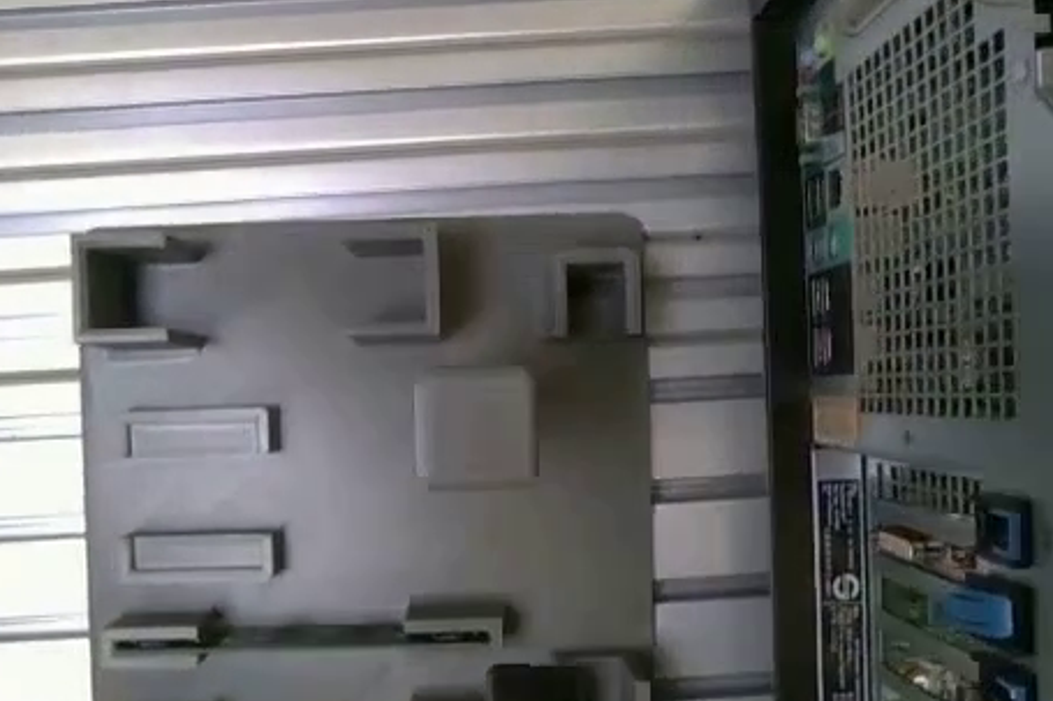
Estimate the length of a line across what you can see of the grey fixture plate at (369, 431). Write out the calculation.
Real span ≈ 21.6 cm
Opposite edges: (87, 500), (649, 480)
Apparent span = √((649 − 87)² + (500 − 480)²) = 562 px
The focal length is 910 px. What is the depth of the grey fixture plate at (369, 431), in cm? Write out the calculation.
Distance = focal length × real span / apparent span = 910 × 21.6 / 562 = 35.0 cm
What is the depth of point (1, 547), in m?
0.357
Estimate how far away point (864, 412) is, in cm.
29.4
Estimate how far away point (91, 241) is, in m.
0.310
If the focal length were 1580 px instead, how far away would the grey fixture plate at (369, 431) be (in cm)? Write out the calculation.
Distance = focal length × real span / apparent span = 1580 × 21.6 / 562 = 60.7 cm
